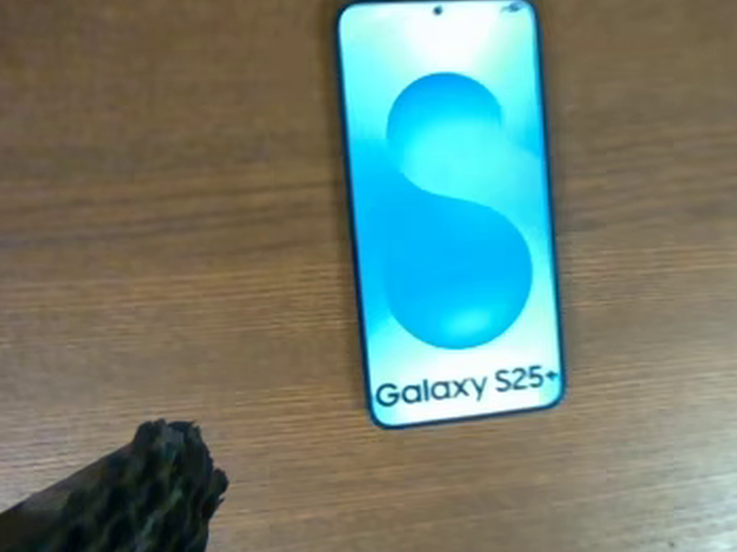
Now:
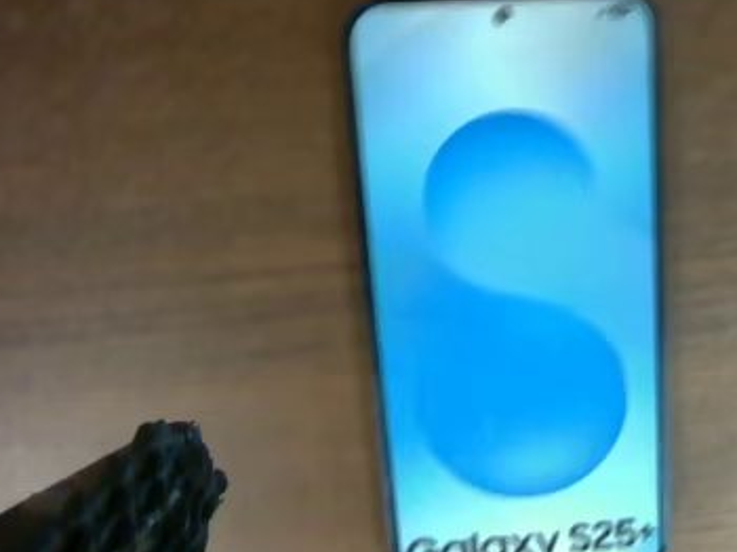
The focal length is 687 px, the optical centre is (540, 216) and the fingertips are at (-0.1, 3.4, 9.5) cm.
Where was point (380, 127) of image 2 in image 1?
[358, 85]
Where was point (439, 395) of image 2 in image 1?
[399, 273]
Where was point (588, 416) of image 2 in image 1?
[504, 289]
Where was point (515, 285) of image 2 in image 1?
[454, 194]
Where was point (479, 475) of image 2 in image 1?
[428, 334]
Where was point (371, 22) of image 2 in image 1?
[351, 15]
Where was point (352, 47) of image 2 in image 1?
[340, 32]
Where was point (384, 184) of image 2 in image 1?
[361, 124]
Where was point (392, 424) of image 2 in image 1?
[366, 297]
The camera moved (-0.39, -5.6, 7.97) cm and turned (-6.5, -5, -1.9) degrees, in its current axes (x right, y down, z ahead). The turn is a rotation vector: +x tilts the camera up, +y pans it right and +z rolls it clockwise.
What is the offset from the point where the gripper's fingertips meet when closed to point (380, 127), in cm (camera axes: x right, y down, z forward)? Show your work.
In image 1: (358, 85)
Lens distortion: small
With the camera's turn undone = (358, 85) rotated by (6.5, 5, 1.9) degrees = (422, 0)
Shift in y = 0 - 127 = -127 px
Pixels from centre = 0 - 216 = -216 px
Depth = (focal length * move down - pixels from centre * move ahead) / shift = (687 * (-5.6) - (-216) * 7.97) / (-127) = (-3847.2 - (-1721.52)) / (-127) = -2125.68 / (-127) = 16.7 cm
Right of the camera = (x - centre x) * depth / focal length = (380 - 540) * 16.7 / 687 = -3.9 cm
Down from the camera = (y - centre y) * depth / focal length = (127 - 216) * 16.7 / 687 = -2.2 cm
Offset = (right, down, depth) - fingertips = (-3.9, -2.2, 16.7) - (-0.1, 3.4, 9.5) = (-3.8, -5.6, 7.2) cm
If I closed now, would that point be between the fingertips? no
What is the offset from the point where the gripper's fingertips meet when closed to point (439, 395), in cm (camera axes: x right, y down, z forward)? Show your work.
In image 1: (399, 273)
Lens distortion: small
With the camera's turn undone = (399, 273) rotated by (6.5, 5, 1.9) degrees = (460, 191)
Shift in y = 191 - 395 = -204 px
Pixels from centre = 191 - 216 = -25 px
Depth = (focal length * move down - pixels from centre * move ahead) / shift = (687 * (-5.6) - (-25) * 7.97) / (-204) = (-3847.2 - (-199.25)) / (-204) = -3647.95 / (-204) = 17.9 cm
Right of the camera = (x - centre x) * depth / focal length = (439 - 540) * 17.9 / 687 = -2.6 cm
Down from the camera = (y - centre y) * depth / focal length = (395 - 216) * 17.9 / 687 = 4.7 cm
Offset = (right, down, depth) - fingertips = (-2.6, 4.7, 17.9) - (-0.1, 3.4, 9.5) = (-2.5, 1.3, 8.4) cm
If I closed now, would that point be between the fingertips? no
